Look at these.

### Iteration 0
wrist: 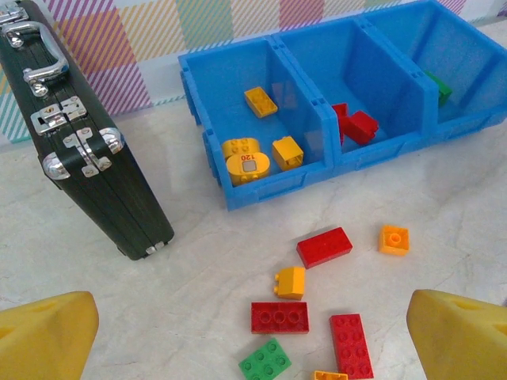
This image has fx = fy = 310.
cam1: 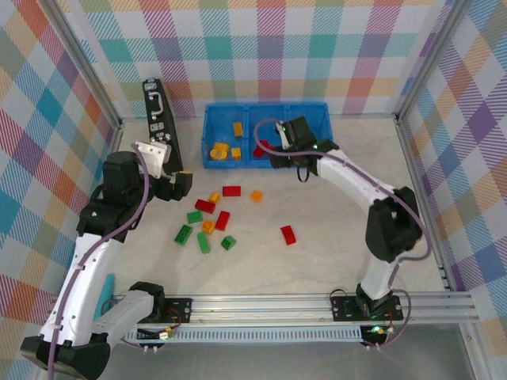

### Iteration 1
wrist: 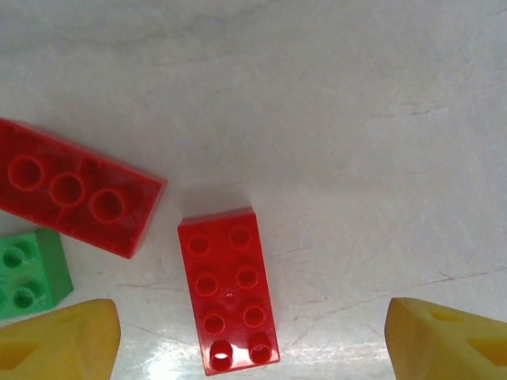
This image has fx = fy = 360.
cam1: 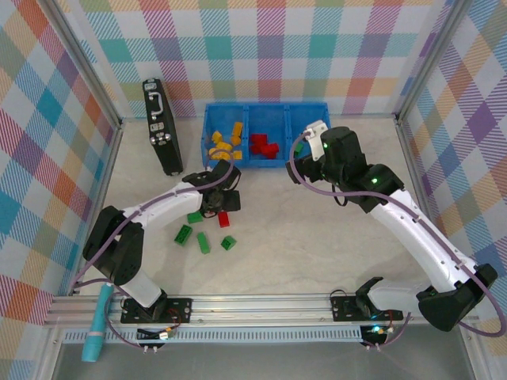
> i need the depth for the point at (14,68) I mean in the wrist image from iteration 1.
Maybe 14.9 cm.
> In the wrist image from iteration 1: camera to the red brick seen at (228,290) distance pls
Looks like 14.7 cm.
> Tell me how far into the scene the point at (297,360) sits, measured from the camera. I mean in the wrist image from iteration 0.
That's 34.3 cm.
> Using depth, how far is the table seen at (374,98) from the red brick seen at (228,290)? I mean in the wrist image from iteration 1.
It's about 10.5 cm.
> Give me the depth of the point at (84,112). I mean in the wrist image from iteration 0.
About 25.8 cm.
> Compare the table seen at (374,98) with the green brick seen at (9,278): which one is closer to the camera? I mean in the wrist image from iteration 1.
The green brick is nearer the lens.
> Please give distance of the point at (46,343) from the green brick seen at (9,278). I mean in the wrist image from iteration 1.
approx 9.0 cm
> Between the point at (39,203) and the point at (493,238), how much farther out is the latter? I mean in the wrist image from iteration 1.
It's 3.8 cm farther away.
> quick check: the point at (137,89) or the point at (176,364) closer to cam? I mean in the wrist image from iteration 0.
the point at (176,364)
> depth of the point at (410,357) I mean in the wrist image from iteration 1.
Close to 8.2 cm.
